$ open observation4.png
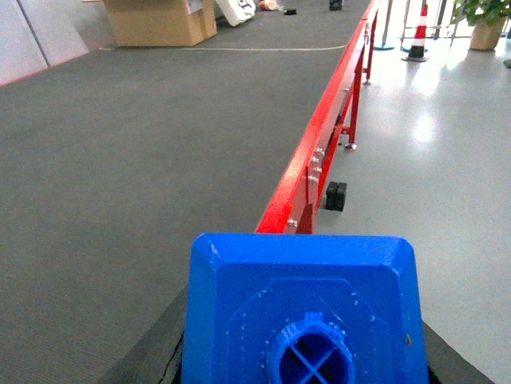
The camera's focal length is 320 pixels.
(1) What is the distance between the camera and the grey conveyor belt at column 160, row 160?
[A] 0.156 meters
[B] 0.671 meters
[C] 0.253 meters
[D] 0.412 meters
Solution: [B] 0.671 meters
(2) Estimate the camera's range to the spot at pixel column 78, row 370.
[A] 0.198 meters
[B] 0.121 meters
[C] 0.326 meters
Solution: [C] 0.326 meters
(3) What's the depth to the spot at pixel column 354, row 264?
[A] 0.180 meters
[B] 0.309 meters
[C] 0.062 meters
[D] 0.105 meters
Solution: [C] 0.062 meters
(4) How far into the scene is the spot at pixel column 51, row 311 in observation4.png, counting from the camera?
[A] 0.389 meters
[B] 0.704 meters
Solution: [A] 0.389 meters
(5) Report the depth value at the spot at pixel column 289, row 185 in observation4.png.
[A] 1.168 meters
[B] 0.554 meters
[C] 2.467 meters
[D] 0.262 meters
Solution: [B] 0.554 meters
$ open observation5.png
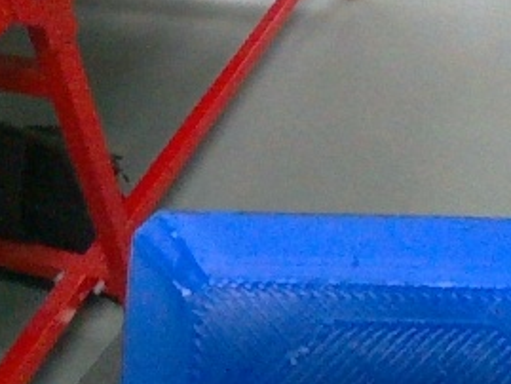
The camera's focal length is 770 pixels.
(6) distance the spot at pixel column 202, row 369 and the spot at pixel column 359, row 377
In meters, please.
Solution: 0.013 meters
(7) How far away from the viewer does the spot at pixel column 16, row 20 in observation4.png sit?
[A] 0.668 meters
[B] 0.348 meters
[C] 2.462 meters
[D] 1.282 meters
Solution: [D] 1.282 meters
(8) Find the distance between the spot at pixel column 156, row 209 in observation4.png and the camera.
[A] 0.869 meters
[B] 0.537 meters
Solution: [B] 0.537 meters
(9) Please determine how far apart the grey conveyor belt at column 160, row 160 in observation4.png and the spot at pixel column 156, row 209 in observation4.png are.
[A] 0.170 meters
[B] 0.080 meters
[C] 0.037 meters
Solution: [A] 0.170 meters
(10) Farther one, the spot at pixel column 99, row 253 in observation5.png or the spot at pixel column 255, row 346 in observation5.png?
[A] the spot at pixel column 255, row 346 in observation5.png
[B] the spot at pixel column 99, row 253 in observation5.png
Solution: [B] the spot at pixel column 99, row 253 in observation5.png
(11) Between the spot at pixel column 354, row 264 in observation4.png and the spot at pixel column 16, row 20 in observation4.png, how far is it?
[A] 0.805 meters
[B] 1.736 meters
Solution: [B] 1.736 meters
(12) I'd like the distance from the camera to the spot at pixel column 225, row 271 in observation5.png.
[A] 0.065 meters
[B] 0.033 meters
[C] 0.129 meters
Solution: [A] 0.065 meters
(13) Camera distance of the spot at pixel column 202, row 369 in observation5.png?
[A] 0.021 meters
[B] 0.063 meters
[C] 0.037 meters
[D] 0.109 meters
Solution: [B] 0.063 meters
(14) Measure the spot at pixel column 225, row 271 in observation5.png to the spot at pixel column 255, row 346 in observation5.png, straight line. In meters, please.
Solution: 0.007 meters
